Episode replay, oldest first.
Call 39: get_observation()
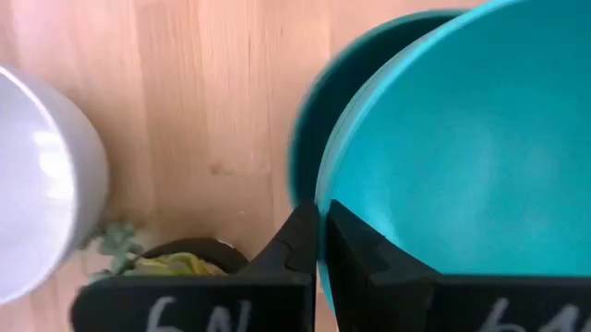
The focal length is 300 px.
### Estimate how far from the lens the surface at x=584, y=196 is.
13.6 centimetres

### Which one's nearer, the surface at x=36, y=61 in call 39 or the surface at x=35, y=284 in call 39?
the surface at x=35, y=284 in call 39

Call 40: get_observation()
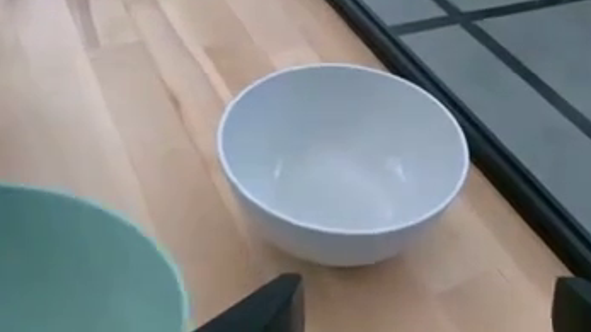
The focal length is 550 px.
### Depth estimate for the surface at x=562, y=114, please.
183.9 centimetres

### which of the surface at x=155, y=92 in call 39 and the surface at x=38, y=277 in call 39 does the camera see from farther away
the surface at x=155, y=92 in call 39

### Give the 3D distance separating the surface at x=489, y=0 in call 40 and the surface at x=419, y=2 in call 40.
33.2 centimetres

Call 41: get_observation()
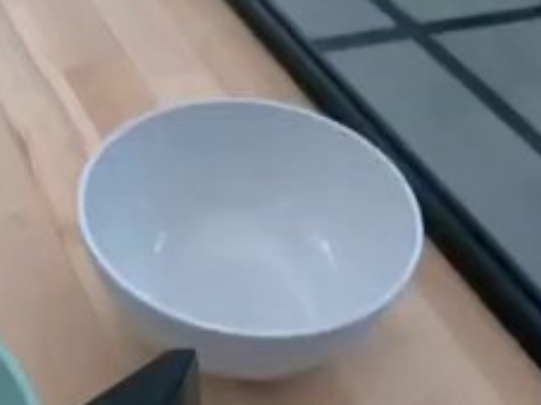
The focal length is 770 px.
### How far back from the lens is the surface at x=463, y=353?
38.8 centimetres

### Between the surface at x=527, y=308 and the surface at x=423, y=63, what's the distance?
187.7 centimetres

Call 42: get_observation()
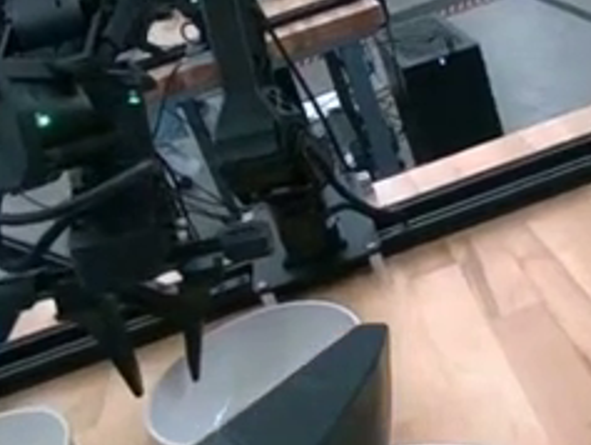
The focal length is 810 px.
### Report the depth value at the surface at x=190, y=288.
56.6 centimetres

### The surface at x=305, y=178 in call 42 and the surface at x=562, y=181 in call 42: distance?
24.7 centimetres

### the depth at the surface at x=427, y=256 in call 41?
43.5 centimetres

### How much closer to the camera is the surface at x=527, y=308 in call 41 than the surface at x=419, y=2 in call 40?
190.3 centimetres

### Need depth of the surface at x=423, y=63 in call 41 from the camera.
219.7 centimetres

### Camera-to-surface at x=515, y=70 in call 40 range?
200.7 centimetres

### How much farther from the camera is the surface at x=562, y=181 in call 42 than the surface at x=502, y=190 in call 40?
35.0 centimetres

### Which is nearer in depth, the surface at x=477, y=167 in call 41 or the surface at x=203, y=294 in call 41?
the surface at x=203, y=294 in call 41

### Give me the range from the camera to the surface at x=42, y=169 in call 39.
25.2 centimetres

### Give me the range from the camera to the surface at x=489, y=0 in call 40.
235.9 centimetres

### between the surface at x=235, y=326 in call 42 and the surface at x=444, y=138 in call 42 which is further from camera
the surface at x=444, y=138 in call 42

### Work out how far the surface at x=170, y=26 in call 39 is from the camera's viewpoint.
24.3 centimetres

